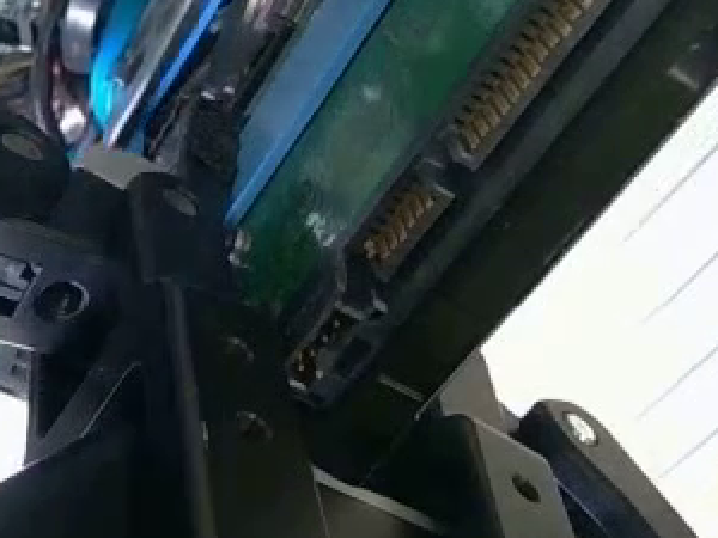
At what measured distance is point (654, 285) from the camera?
0.432 metres

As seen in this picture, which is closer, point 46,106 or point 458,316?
point 458,316

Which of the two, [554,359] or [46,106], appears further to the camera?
[554,359]

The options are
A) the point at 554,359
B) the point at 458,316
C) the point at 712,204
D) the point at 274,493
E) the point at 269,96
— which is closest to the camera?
the point at 274,493

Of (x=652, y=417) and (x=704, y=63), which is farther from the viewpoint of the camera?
(x=652, y=417)

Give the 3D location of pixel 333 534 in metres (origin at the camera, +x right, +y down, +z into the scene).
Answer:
(-0.002, 0.024, 0.086)

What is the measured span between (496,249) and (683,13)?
2.8cm

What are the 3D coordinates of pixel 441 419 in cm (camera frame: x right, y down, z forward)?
(0.9, 1.7, 10.9)

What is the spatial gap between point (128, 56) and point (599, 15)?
0.502 feet

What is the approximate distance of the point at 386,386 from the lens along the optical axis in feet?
0.353

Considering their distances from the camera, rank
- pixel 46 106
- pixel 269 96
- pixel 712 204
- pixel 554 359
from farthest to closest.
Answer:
pixel 554 359, pixel 712 204, pixel 46 106, pixel 269 96

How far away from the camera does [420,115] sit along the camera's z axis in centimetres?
10.4

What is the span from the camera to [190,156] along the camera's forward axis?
132mm

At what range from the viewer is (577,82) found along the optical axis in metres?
0.090

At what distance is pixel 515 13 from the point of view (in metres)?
0.094

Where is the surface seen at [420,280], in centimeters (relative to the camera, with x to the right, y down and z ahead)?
(0.6, 0.1, 10.1)

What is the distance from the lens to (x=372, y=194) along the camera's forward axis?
0.105 metres

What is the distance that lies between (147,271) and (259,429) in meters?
0.025

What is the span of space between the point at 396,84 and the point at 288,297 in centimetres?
2.8

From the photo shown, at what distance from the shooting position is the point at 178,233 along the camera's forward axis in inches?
4.22

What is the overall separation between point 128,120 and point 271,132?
76mm

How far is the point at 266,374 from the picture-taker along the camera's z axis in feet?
0.290
